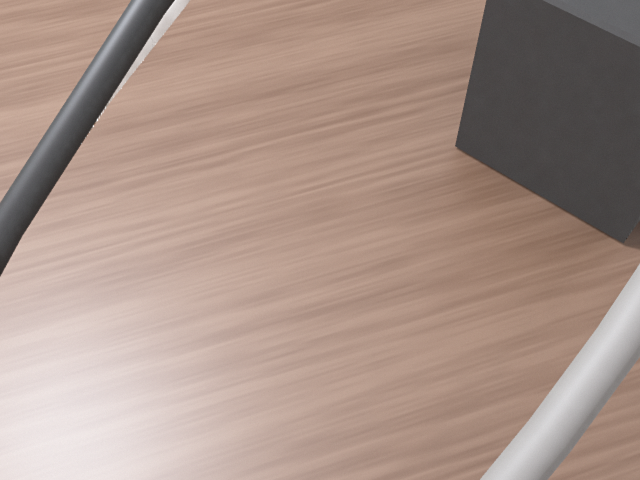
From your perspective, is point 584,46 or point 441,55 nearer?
point 584,46

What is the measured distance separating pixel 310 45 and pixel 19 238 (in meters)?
0.408

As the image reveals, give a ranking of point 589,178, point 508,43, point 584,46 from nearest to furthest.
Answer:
point 584,46
point 508,43
point 589,178

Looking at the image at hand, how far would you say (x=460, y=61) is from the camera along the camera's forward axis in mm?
473

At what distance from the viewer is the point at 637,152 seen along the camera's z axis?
35.5 centimetres

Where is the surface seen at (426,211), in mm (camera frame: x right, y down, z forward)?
(55, -15, 415)

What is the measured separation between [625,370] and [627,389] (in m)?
0.194

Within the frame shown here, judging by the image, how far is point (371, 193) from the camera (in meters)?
0.421

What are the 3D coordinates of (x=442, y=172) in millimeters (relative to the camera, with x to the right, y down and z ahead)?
(65, -36, 428)

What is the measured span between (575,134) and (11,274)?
0.917ft

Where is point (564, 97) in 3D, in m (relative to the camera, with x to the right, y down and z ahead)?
(0.110, -0.064, 0.360)

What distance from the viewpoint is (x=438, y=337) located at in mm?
376

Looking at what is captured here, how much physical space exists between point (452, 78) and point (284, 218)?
0.137 m

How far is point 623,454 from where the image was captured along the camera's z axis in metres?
0.345

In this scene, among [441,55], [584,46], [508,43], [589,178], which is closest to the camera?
[584,46]

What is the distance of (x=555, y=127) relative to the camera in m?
0.377

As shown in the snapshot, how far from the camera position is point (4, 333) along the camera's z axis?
37.8 centimetres

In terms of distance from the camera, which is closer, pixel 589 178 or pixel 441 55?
pixel 589 178

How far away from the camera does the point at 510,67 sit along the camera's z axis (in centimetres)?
36.9

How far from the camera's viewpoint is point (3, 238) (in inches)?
3.48

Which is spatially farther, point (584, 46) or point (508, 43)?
point (508, 43)

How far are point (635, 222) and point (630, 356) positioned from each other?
0.725ft

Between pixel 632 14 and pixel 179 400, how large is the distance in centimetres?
25.2
